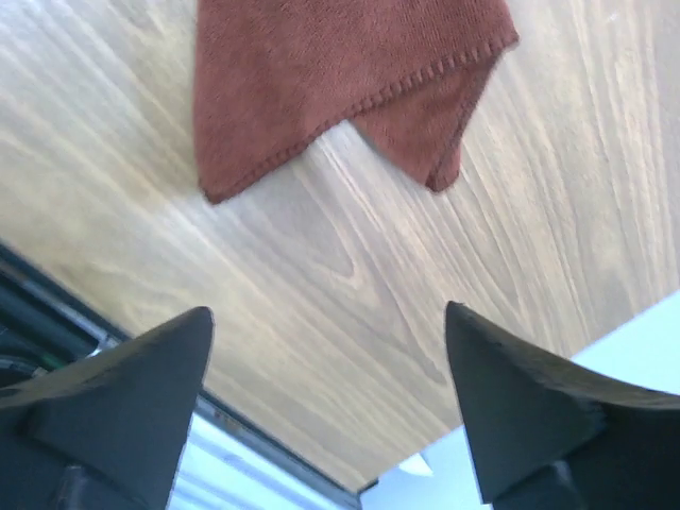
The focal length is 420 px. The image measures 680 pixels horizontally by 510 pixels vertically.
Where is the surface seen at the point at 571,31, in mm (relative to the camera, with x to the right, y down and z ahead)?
(111, -110, 201)

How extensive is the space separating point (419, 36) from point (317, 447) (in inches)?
11.22

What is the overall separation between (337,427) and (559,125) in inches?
9.84

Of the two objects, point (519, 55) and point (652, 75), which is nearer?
point (519, 55)

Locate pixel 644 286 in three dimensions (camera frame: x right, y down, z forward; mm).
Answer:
(231, 22, 317)

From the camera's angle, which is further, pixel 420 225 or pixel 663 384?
pixel 663 384

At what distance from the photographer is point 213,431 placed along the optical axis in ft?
0.937

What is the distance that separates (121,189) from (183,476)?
0.219m

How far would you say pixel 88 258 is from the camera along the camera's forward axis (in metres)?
0.201

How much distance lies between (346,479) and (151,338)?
0.997ft

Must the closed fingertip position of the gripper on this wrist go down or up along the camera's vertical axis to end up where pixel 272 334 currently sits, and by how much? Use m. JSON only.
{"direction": "down", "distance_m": 0.027}

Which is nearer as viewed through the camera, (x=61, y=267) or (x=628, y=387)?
(x=628, y=387)

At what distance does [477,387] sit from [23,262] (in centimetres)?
20.6

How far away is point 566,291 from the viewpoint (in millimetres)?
298

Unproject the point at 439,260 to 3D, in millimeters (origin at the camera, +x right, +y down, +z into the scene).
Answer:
(59, 2, 255)

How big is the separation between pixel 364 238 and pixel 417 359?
0.365 ft

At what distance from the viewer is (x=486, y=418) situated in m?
0.107

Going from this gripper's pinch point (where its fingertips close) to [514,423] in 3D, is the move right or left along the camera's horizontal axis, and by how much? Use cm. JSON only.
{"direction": "right", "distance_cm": 4.2}

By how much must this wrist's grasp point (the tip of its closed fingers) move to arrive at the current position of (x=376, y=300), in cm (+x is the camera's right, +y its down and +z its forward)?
(2.6, 0.7, 11.0)

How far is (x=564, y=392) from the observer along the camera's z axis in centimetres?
7.1

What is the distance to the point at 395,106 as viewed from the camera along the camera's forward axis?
195 millimetres

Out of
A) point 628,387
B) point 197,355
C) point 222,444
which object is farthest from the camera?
point 222,444

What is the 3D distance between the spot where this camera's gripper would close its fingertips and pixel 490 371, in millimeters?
62

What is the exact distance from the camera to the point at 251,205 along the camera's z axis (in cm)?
20.8

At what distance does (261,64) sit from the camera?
0.177m

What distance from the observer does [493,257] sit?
264 millimetres

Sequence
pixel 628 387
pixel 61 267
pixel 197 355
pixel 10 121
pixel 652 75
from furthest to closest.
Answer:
1. pixel 652 75
2. pixel 61 267
3. pixel 10 121
4. pixel 197 355
5. pixel 628 387
